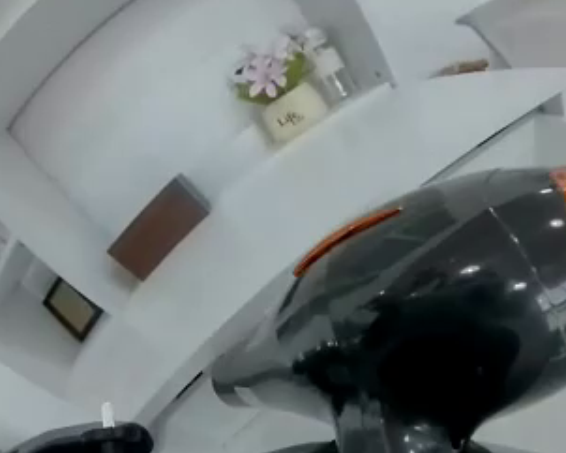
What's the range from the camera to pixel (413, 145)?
It's about 24.1 cm away.
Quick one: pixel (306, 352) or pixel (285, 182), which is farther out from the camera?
Pixel (285, 182) is farther.
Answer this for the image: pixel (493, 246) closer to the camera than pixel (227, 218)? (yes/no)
Yes.
